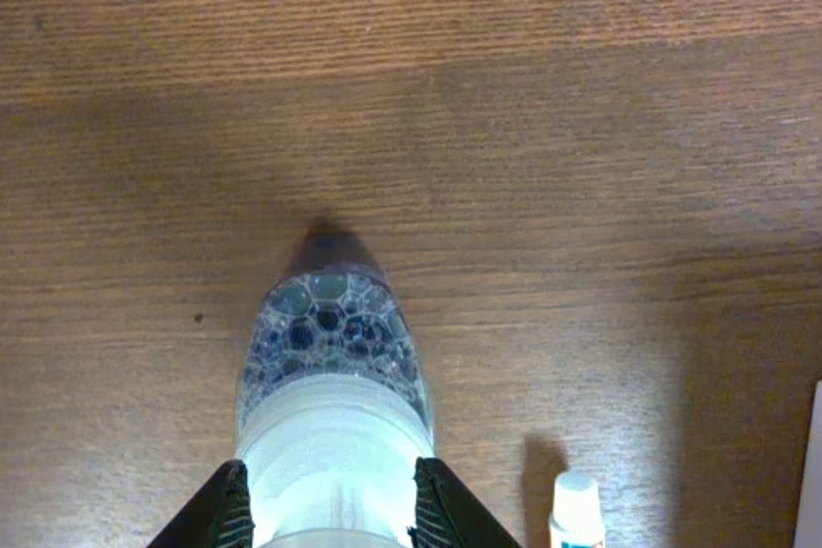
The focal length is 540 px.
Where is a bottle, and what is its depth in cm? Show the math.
Location: (577, 527)
Edges: (550, 533), (603, 533)
Span in pixels = 603 − 550 = 53 px
Physical span ≈ 2.1 cm
Distance from the camera = focal length × physical span / span in pixels = 540 × 2.1 / 53 = 21.4 cm
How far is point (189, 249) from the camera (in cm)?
22.3
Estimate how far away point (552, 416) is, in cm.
23.1
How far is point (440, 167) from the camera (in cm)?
21.2
